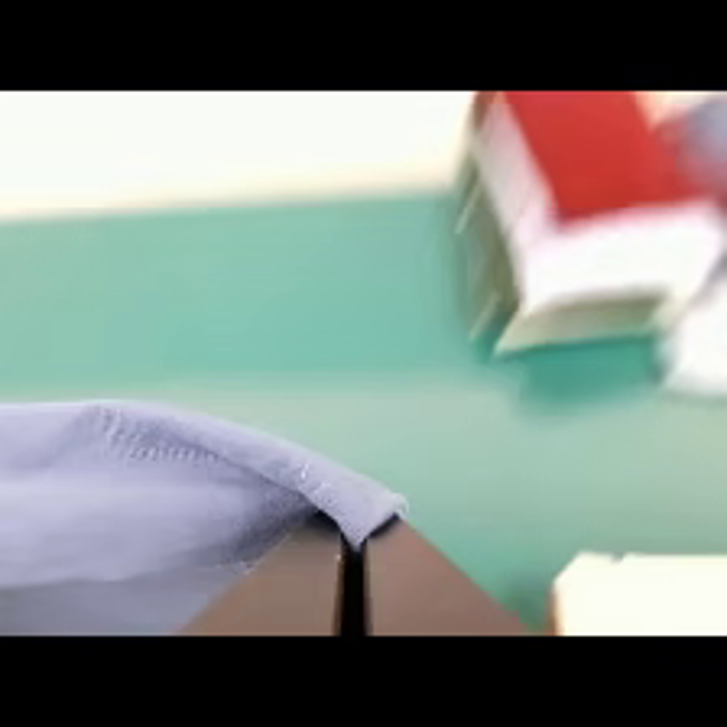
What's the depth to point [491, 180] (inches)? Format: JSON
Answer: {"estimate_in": 32.4}
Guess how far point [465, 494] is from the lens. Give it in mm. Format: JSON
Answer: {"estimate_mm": 720}
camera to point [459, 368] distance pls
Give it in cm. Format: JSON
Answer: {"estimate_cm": 80.6}
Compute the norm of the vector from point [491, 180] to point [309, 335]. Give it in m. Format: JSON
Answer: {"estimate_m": 0.265}
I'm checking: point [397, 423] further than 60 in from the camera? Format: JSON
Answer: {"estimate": false}
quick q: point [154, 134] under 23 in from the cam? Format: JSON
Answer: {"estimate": false}
